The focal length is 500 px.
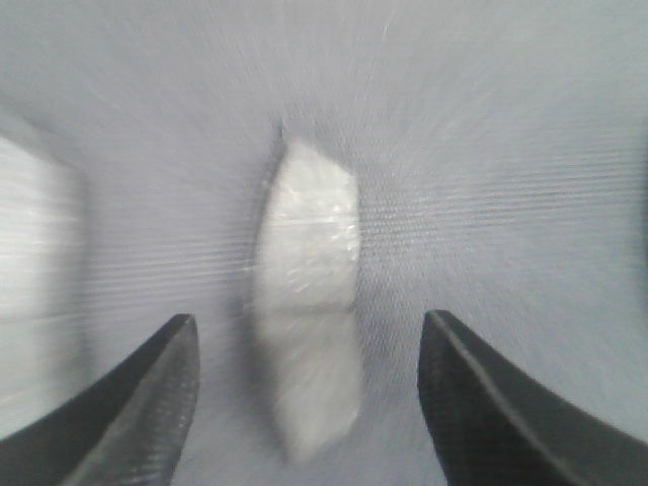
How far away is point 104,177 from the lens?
0.570 feet

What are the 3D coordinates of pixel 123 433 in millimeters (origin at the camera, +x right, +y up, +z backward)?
(-28, -32, -75)

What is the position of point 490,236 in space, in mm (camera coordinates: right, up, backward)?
(74, -6, -206)

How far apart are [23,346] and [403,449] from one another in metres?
0.147

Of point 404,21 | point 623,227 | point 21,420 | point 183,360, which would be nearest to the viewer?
point 183,360

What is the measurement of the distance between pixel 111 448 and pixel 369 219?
13.7 centimetres

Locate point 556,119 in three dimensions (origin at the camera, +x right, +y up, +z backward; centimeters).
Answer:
(10.1, 4.2, -20.8)

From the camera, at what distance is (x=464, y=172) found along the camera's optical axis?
0.660 ft

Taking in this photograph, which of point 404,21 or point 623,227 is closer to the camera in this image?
point 404,21

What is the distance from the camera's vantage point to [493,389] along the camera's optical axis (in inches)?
3.25

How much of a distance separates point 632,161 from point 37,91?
0.232 metres

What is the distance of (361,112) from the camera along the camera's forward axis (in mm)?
191

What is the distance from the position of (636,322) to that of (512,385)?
7.08 inches

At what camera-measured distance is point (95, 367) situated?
177 millimetres

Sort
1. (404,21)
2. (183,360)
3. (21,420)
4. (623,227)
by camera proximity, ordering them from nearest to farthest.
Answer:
1. (183,360)
2. (21,420)
3. (404,21)
4. (623,227)

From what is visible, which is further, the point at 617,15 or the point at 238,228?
the point at 617,15

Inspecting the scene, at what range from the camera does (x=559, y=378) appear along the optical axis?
21.8cm

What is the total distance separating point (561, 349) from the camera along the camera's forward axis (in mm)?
217

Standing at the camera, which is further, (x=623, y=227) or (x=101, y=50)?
(x=623, y=227)

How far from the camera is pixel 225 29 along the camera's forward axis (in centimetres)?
17.8

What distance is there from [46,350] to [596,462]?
157 millimetres

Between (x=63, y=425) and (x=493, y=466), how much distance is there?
0.066 m

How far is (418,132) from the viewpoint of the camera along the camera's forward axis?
196 mm
